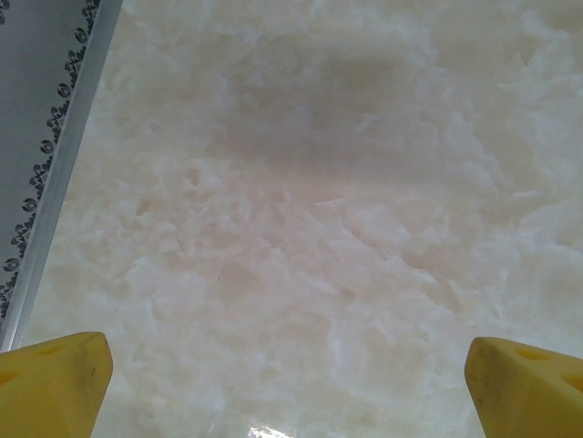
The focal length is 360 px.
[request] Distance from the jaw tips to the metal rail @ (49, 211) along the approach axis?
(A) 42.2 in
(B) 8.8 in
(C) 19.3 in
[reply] B
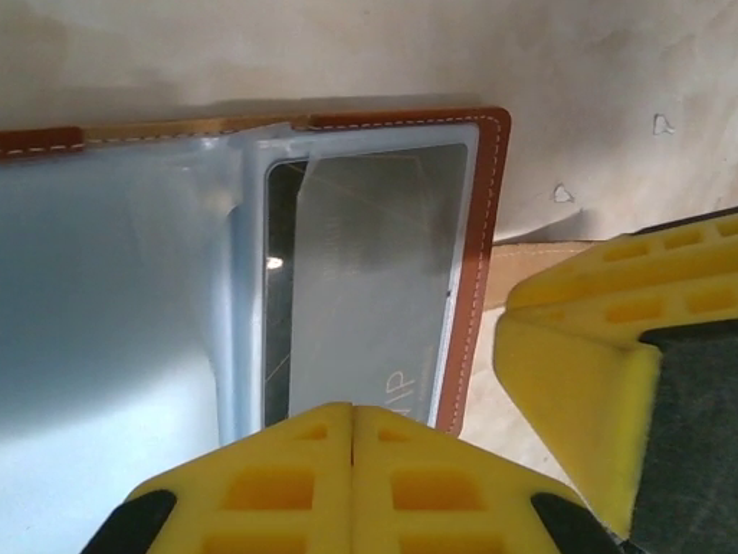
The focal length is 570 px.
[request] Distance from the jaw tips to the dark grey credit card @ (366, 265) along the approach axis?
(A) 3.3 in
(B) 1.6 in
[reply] B
